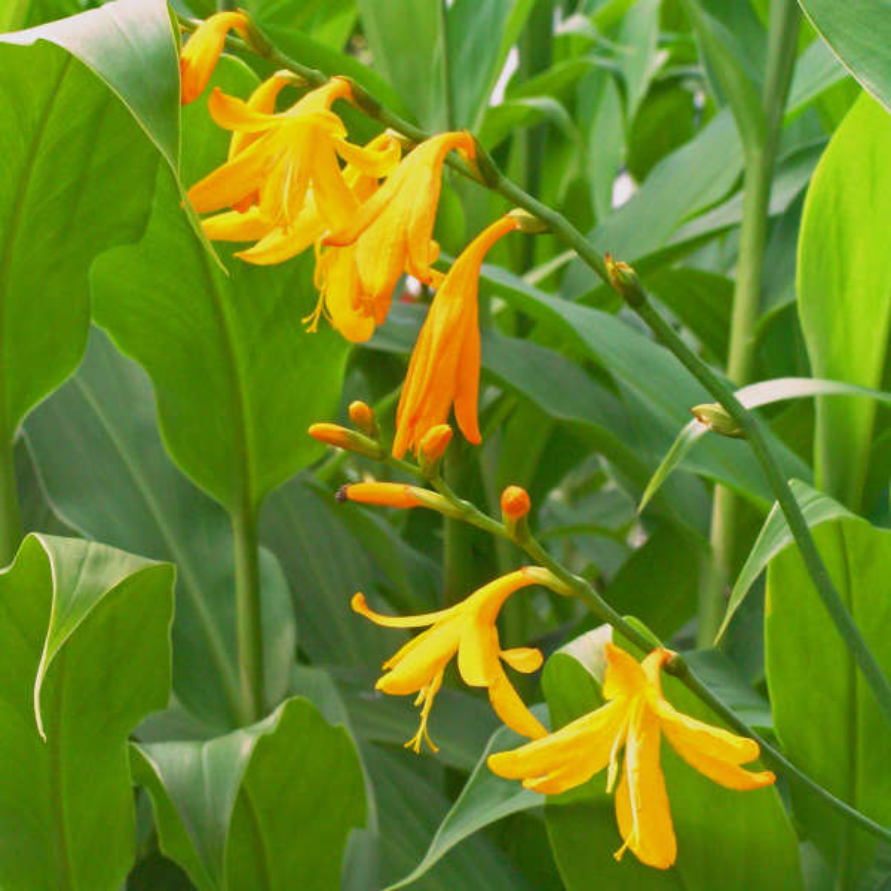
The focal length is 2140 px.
The real-world length of the yellow petal at x=645, y=795 comes to approximately 2.8 centimeters.
The green stem at x=248, y=614 is roughly 0.7 centimeters across.
The estimated depth of the yellow flower at x=640, y=744 from the camera is 36.8 centimeters.
The yellow flower at x=640, y=744 is roughly 4.8 centimeters across.
The depth of the green stem at x=248, y=614 is 56.5 centimeters.
